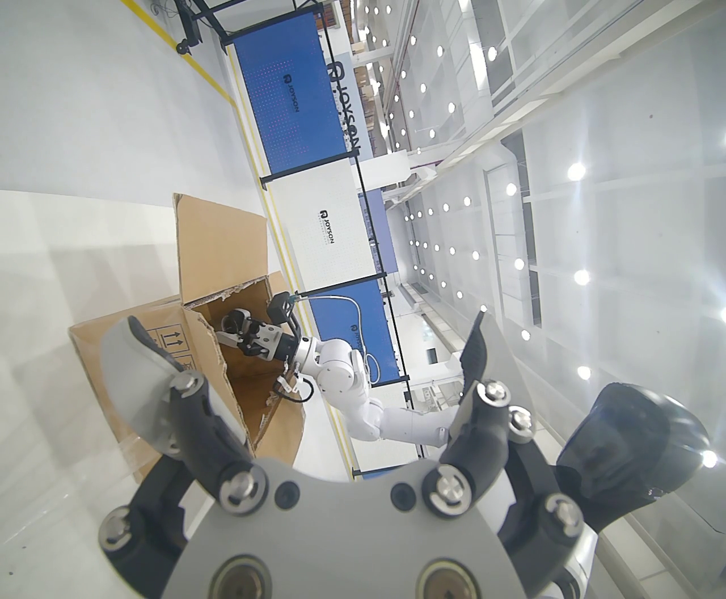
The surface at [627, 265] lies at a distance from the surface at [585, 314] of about 1.02 m.
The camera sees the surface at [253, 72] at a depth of 2.81 m.
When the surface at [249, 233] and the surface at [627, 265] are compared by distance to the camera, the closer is the surface at [249, 233].
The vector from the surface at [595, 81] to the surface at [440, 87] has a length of 3.41 m.
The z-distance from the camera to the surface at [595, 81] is 3.17 m.
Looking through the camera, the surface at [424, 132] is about 6.77 m away.
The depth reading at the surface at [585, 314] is 4.11 m.
